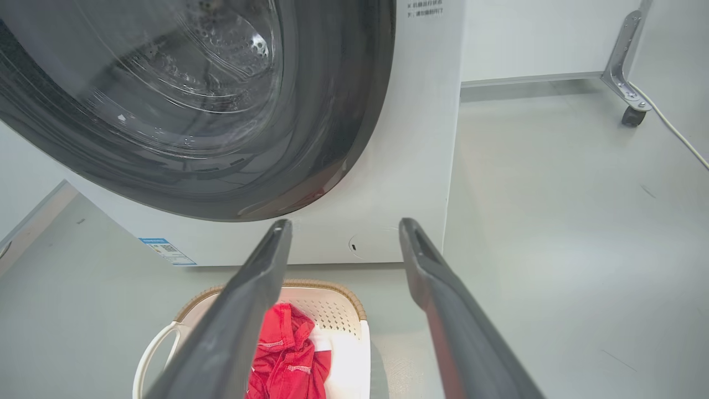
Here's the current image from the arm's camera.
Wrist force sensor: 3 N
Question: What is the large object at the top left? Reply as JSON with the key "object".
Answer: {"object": "washing machine"}

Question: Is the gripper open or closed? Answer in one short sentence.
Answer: The gripper is open.

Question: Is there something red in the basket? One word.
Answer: Yes

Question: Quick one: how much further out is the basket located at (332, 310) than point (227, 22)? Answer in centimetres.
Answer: ~15.4 centimeters

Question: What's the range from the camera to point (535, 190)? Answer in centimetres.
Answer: ~65.4 centimeters

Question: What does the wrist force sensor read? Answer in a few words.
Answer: 3 N

